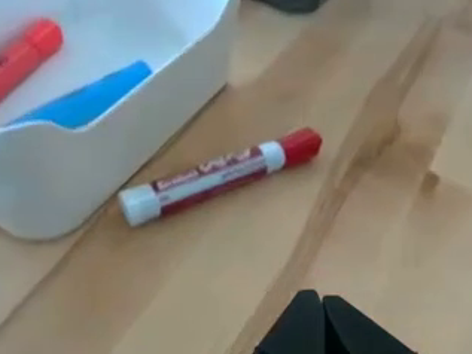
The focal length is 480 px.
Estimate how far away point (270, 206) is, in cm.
26.9
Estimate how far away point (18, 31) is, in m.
0.30
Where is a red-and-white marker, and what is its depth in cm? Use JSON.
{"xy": [221, 176], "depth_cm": 25.9}
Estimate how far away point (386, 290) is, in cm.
24.5
